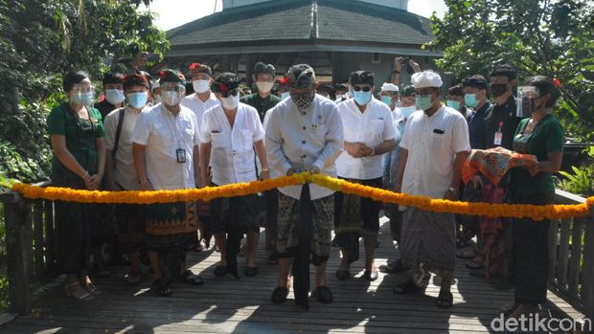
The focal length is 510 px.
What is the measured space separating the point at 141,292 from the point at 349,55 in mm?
14637

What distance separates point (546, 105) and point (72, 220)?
4.01 meters

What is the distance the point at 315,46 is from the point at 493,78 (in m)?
12.0

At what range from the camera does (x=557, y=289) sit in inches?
182

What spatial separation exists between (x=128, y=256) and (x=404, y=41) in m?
14.7

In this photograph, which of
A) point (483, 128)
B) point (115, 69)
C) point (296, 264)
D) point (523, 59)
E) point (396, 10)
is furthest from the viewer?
point (396, 10)

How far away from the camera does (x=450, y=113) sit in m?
4.35

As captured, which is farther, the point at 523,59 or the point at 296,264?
the point at 523,59

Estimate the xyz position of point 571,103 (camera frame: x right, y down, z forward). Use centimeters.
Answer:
(349, -80, 654)

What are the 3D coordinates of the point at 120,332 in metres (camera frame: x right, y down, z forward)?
(-1.35, 1.27, 3.94)

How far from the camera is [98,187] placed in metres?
4.59

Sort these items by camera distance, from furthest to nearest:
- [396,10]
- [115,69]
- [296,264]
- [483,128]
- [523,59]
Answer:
[396,10], [115,69], [523,59], [483,128], [296,264]

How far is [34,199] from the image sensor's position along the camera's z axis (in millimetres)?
4277

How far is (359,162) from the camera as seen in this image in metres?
5.08

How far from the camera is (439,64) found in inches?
390

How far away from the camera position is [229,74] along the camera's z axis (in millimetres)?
5152

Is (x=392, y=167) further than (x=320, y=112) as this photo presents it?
Yes

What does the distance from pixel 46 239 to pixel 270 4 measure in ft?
62.8

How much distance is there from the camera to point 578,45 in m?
7.05

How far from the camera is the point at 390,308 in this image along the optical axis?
4.42 metres

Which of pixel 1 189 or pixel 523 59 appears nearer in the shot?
pixel 1 189

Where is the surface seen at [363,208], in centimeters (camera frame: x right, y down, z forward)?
(65, 40, 505)

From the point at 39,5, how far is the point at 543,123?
647 cm
